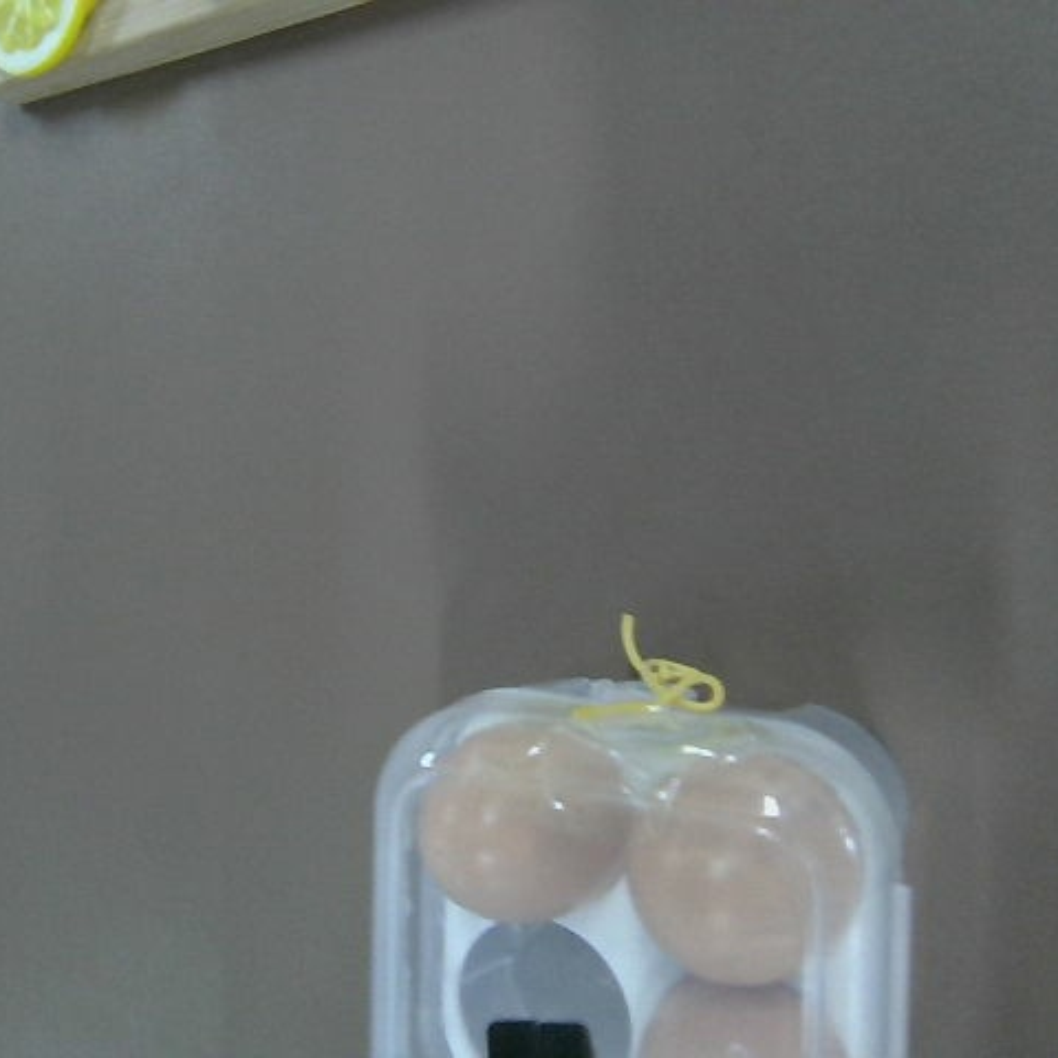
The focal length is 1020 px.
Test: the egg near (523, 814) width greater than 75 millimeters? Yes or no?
no

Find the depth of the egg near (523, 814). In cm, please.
20.3 centimeters

